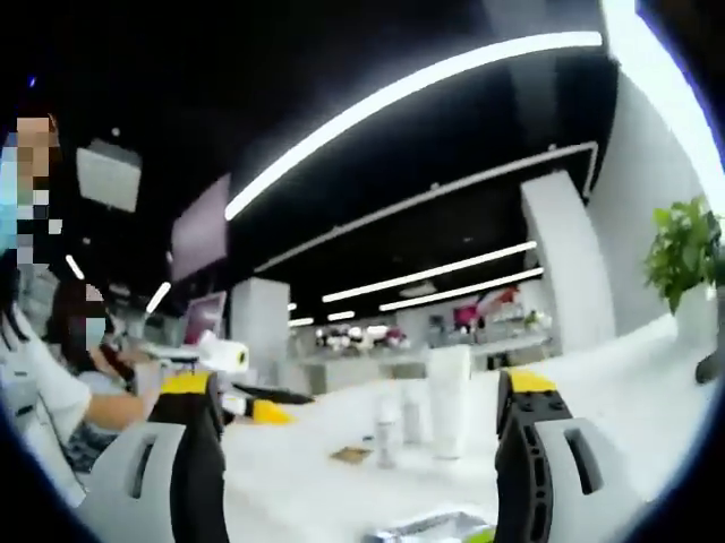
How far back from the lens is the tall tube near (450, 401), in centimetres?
About 25.1 centimetres.
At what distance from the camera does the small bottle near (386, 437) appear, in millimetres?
About 285 millimetres.
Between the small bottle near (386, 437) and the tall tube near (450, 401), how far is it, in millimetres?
About 113 millimetres.
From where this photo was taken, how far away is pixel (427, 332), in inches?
About 212.5 inches.
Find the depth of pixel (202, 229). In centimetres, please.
About 84.5 centimetres.
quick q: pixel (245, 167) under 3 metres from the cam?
Yep.
